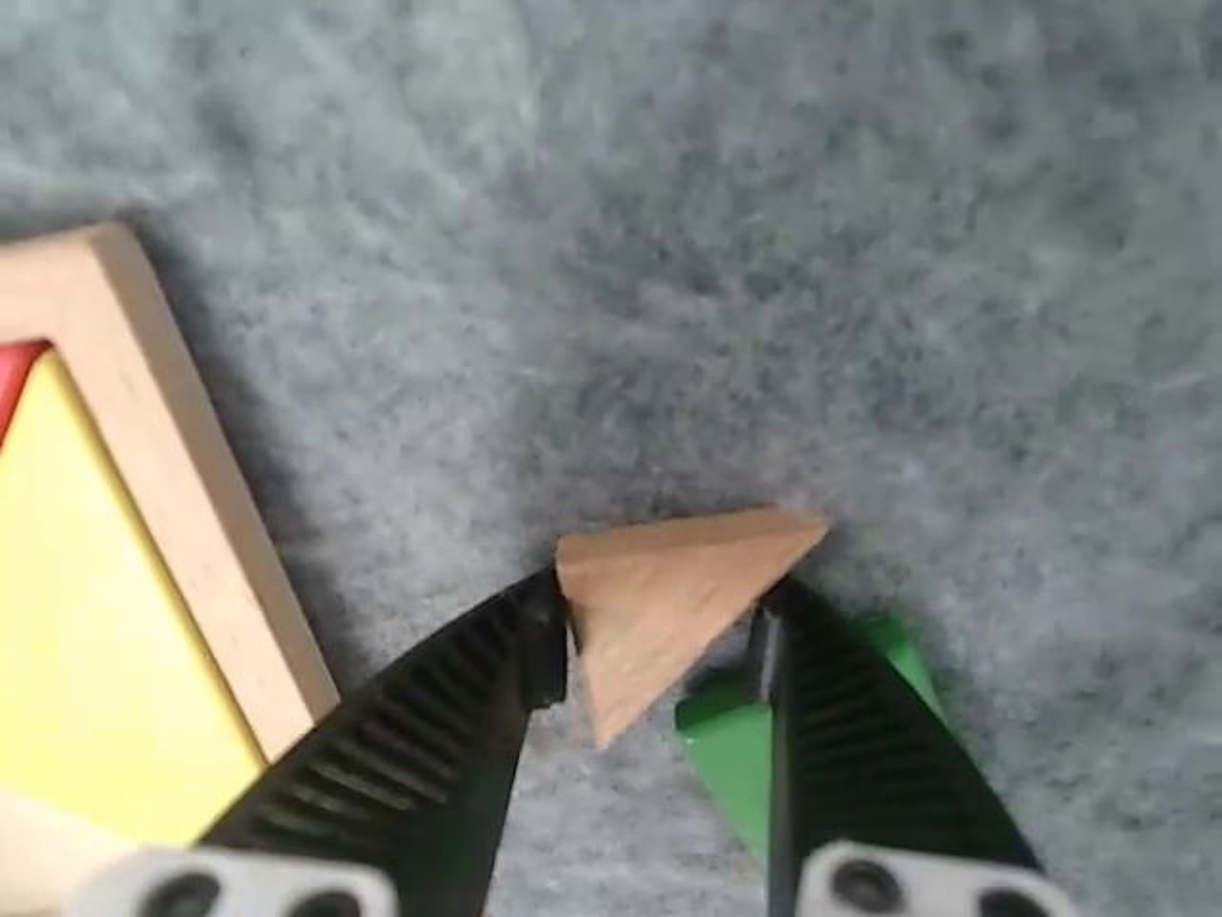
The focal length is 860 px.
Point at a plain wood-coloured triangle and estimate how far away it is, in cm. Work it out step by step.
Position in the image: (655, 591)
Endpoints: (612, 530), (716, 636)
Size in the image = sqrt((716 - 612)^2 + (636 - 530)^2) = 148 px
Real size: about 1.9 cm
Depth = focal length * real size / size in the image = 860 * 1.9 / 148 = 11.0 cm
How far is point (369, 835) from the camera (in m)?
0.080
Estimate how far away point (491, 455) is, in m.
0.111
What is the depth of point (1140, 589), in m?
0.118
